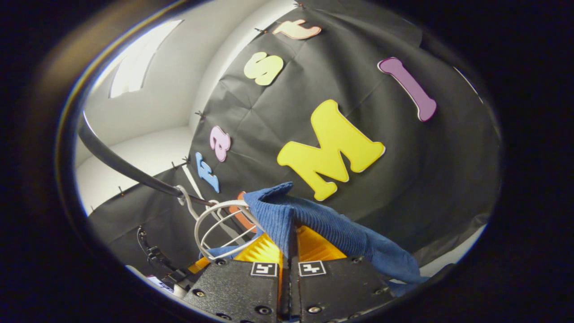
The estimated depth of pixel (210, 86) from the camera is 1.24 m.
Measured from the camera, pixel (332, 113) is 0.46 m away.
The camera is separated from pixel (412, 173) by 0.36 m.
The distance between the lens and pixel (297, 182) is 0.61 m.
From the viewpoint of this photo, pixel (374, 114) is 0.39 m away.
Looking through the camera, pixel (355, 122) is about 0.43 m away.
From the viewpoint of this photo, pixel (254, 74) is 0.61 m away.
